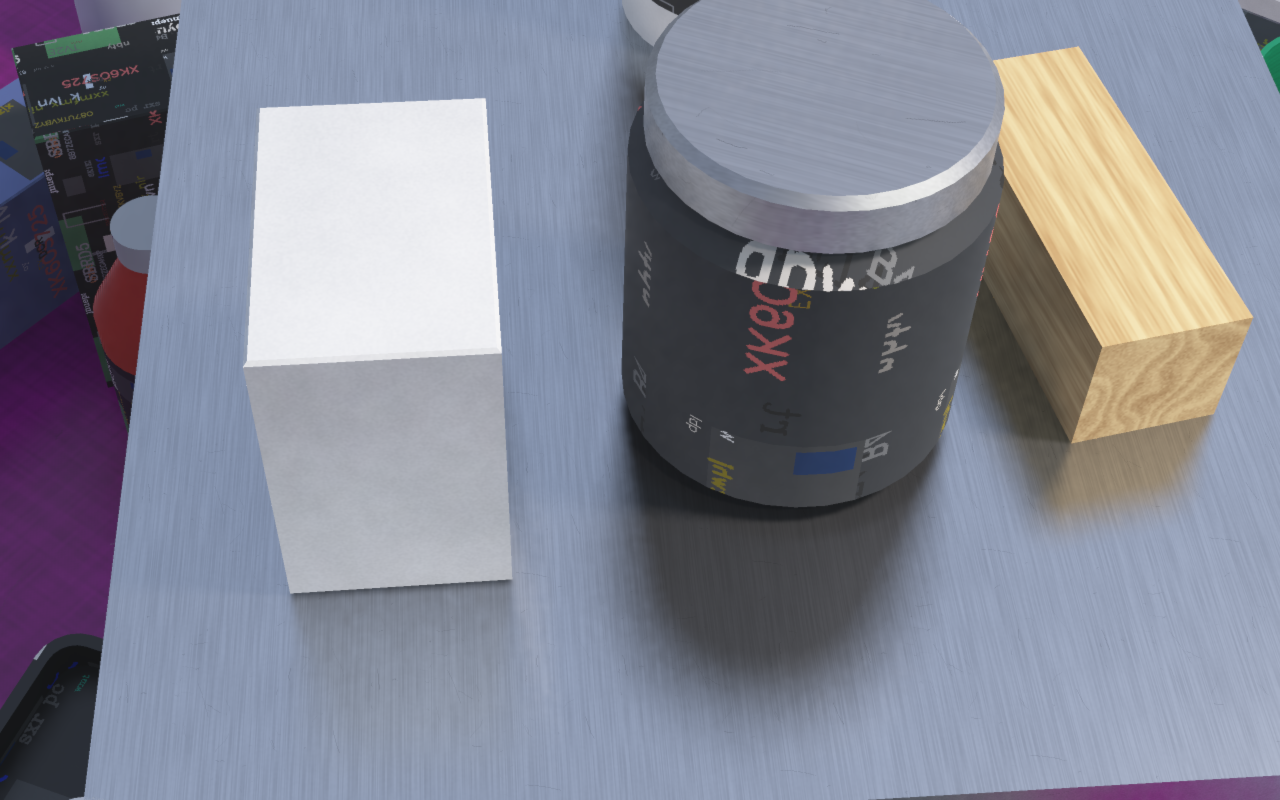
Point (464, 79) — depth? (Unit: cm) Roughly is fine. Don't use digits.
fifty centimetres

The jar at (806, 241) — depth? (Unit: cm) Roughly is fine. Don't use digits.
thirty-five centimetres

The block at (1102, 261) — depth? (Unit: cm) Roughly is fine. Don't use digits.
forty-two centimetres

